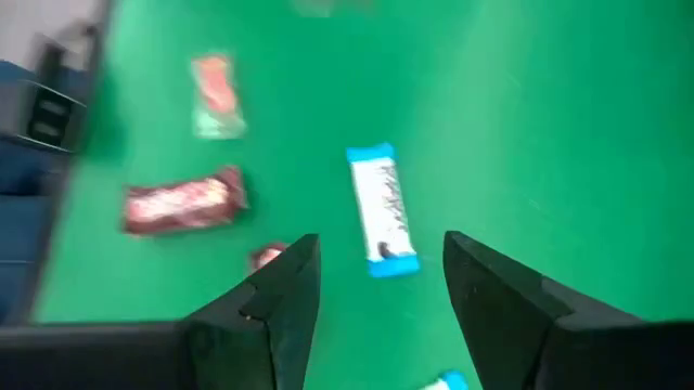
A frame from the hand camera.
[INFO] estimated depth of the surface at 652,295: 23.8 cm
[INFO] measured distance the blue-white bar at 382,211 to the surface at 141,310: 20.1 cm
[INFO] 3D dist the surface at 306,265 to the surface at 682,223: 29.3 cm
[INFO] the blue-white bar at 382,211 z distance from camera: 25.8 cm
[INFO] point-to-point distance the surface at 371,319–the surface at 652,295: 19.3 cm
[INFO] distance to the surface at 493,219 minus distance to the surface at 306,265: 17.4 cm
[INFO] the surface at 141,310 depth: 27.0 cm
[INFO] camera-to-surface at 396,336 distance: 25.0 cm
